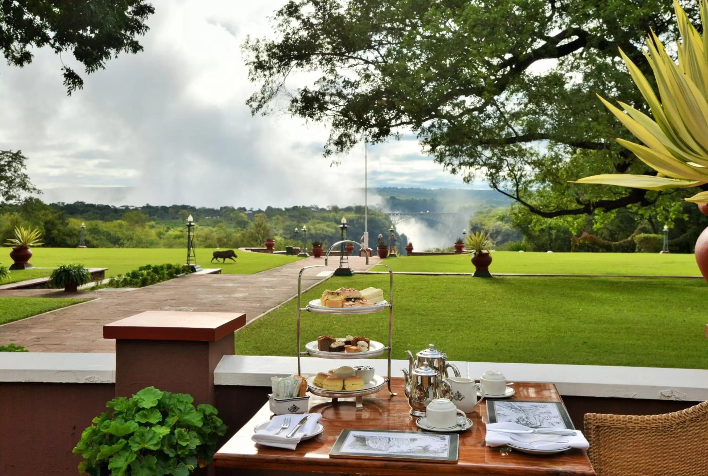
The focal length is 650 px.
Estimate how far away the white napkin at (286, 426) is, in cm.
155.7
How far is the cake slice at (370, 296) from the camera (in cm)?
206.1
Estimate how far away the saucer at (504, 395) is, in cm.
190.9
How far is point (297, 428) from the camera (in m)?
1.583
